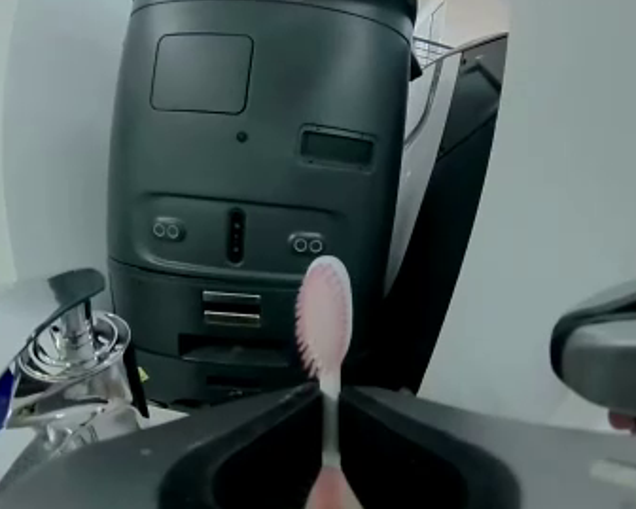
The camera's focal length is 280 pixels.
Please report the distance between the lens and the dark grey machine seen at (260, 142). Tell me briefly.
Answer: Estimated at 40.0 cm.
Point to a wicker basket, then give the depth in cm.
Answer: I don't see the wicker basket anywhere in the frame.
Report the depth value at the pink toothbrush. Tell me briefly.
Answer: 8.8 cm, roughly.
